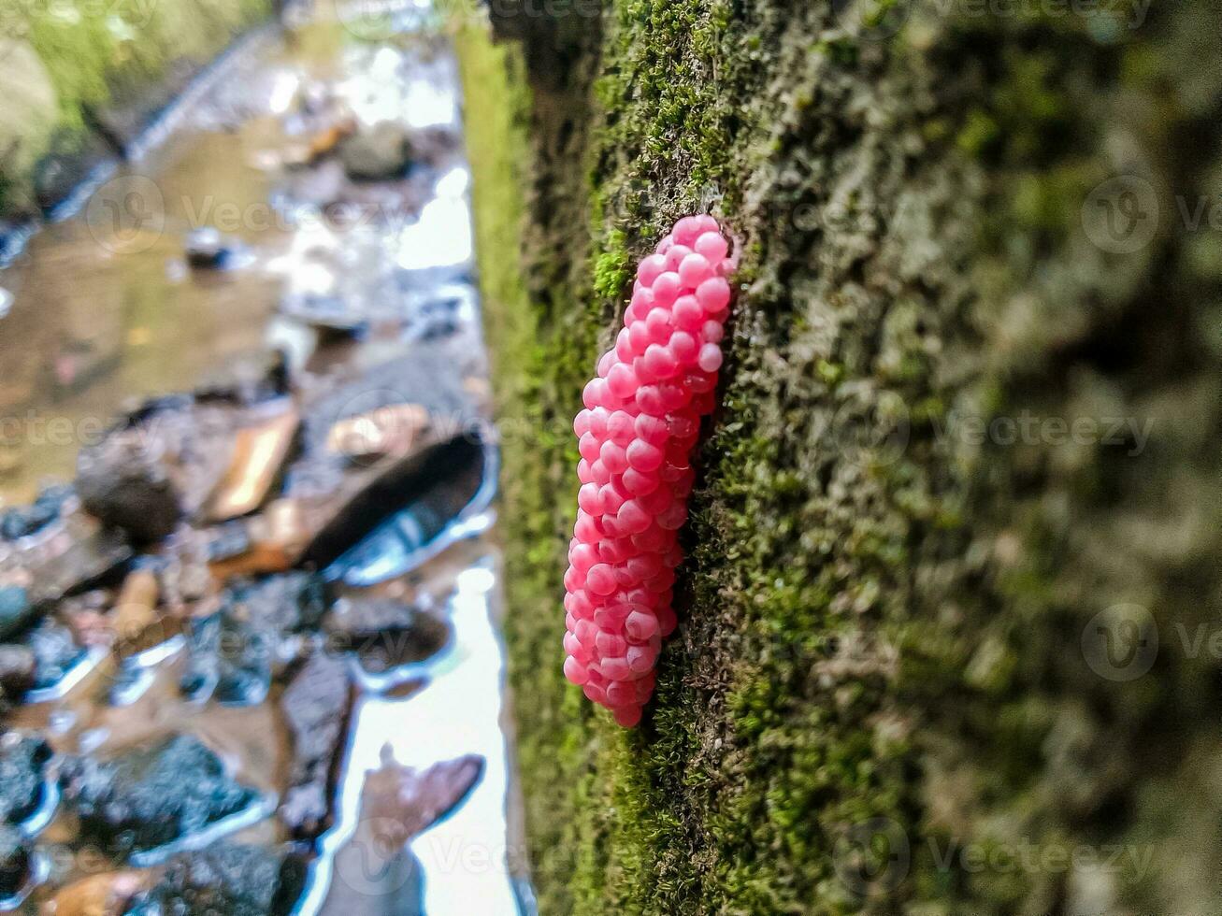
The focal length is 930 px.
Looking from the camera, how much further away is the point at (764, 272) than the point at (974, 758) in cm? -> 7.9 centimetres
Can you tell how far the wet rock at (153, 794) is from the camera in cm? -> 68.2 centimetres
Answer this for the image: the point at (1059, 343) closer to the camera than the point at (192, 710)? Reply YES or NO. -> YES
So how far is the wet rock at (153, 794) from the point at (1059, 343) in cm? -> 68.6 centimetres
